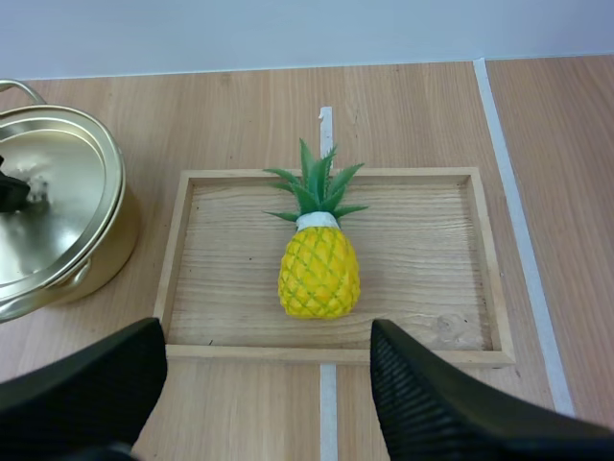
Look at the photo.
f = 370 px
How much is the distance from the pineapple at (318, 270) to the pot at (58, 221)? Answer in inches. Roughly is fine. around 8 in
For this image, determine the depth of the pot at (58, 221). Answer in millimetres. around 265 mm
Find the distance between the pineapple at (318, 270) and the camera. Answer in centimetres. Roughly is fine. around 24 cm
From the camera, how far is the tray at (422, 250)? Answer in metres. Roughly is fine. around 0.30 m
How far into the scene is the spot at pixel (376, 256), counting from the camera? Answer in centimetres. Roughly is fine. around 30 cm
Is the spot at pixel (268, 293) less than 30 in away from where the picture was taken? yes
